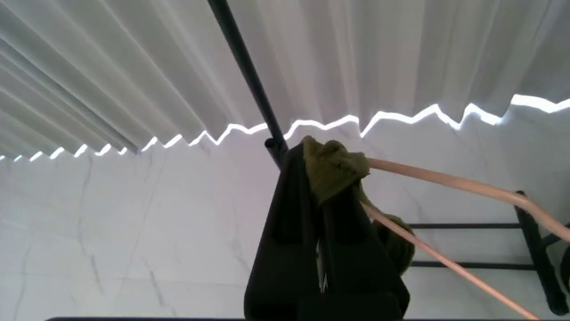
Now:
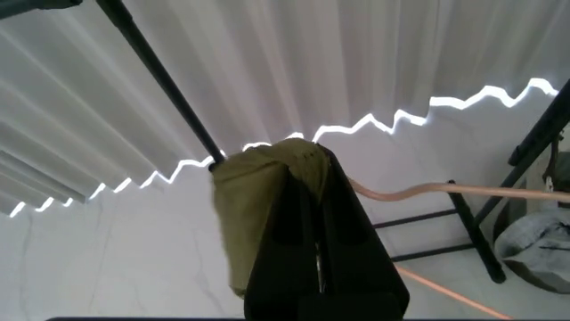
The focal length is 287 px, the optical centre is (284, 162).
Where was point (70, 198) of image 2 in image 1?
[125, 147]
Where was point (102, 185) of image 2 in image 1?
[155, 138]
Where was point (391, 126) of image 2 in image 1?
[458, 121]
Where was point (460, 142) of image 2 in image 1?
[540, 150]
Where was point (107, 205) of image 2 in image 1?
[157, 159]
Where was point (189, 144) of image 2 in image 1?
[240, 109]
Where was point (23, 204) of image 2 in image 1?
[86, 147]
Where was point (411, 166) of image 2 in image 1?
[474, 168]
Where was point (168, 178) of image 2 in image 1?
[216, 140]
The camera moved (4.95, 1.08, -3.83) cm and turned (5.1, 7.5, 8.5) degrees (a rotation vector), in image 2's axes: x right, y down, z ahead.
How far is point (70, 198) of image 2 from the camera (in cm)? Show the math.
Match in image 1: (125, 147)
Lens distortion: small
With the camera's turn undone = (125, 147) rotated by (-5.1, -7.5, -8.5) degrees = (73, 201)
Parallax in x = 73 - 70 = 3 px, too small to triangulate
Estimated depth ≈ 165.4 cm
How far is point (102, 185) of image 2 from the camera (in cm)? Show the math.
Match in image 1: (155, 138)
Lens distortion: small
With the camera's turn undone = (155, 138) rotated by (-5.1, -7.5, -8.5) degrees = (107, 186)
Parallax in x = 107 - 102 = 5 px, too small to triangulate
Estimated depth ≈ 163.9 cm
